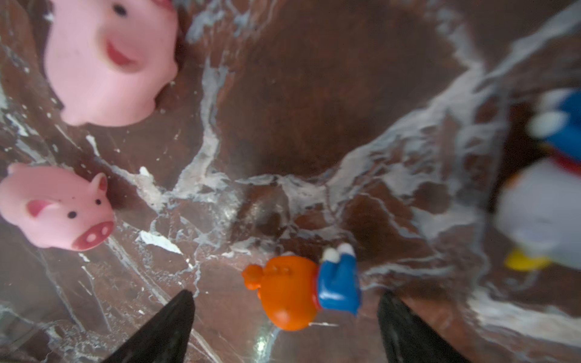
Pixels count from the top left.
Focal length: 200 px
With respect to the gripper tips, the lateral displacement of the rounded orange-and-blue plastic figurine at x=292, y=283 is 0.5 centimetres to the right.
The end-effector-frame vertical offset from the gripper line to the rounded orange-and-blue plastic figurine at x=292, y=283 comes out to 1.7 centimetres up.
